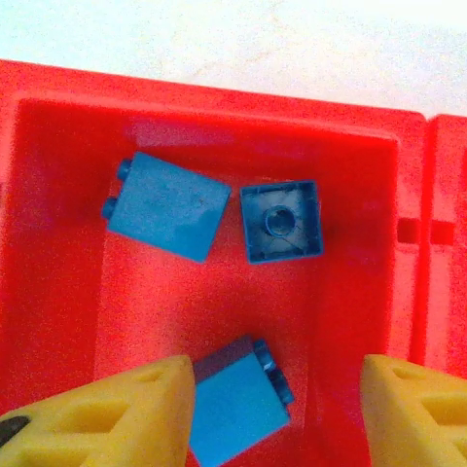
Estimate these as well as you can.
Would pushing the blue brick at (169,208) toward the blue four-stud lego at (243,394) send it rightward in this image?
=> Yes.
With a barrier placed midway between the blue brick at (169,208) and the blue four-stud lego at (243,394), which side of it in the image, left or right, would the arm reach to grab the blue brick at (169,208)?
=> Left.
